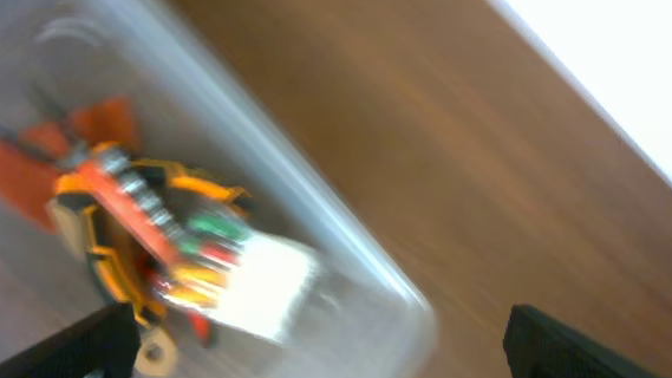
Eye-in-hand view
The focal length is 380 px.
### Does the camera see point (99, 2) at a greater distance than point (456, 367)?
No

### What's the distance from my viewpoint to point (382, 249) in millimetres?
314 mm

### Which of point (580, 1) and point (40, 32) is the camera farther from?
Point (580, 1)

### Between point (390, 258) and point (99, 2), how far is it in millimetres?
287 mm

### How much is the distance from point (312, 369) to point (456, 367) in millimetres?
127 mm

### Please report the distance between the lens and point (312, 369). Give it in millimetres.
294 mm

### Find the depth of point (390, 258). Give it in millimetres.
316 mm

